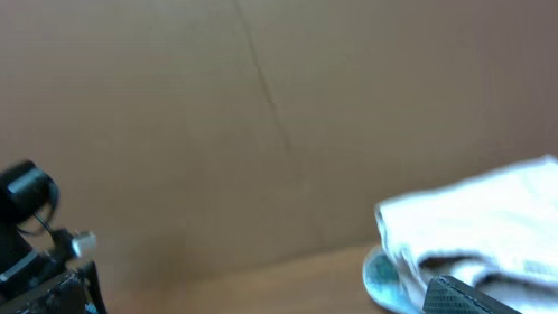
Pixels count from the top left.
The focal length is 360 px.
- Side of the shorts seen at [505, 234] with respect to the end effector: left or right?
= right
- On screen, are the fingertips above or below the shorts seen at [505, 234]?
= below
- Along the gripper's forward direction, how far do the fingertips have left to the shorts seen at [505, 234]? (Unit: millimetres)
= 258
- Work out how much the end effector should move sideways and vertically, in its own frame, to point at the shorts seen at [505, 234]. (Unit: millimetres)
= 276 to the right, 169 down
